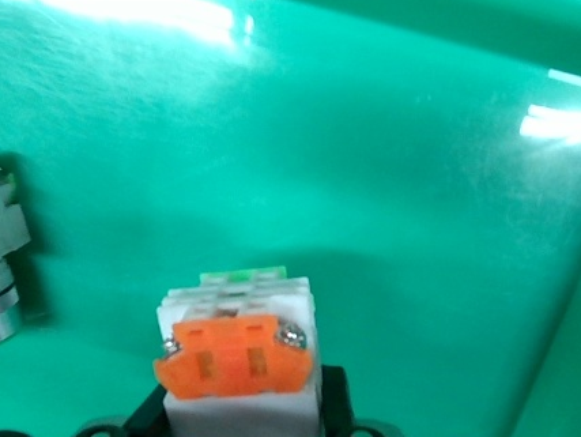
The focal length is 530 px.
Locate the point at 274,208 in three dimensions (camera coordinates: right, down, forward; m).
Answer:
(-0.006, -0.003, 0.178)

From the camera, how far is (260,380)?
0.398 ft

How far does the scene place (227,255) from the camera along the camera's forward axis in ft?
0.601

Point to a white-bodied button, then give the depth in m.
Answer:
[238, 369], 0.120 m

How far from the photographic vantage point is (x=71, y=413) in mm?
205

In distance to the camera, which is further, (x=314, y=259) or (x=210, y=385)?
(x=314, y=259)

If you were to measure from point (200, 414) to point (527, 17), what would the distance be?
0.431ft

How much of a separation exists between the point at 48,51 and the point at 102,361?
0.112 metres

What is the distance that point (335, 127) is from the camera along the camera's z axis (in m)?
0.169

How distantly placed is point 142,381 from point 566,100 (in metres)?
0.176

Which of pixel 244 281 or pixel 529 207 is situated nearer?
pixel 244 281

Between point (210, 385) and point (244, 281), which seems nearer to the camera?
point (210, 385)

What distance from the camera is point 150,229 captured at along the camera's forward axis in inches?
7.18

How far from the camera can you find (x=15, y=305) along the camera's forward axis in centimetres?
17.9

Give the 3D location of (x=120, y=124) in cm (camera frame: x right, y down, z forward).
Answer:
(-5.6, -3.1, 17.3)

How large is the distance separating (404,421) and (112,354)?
11.2 cm

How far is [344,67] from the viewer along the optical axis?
16.3 centimetres

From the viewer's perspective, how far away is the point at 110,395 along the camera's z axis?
0.202 meters
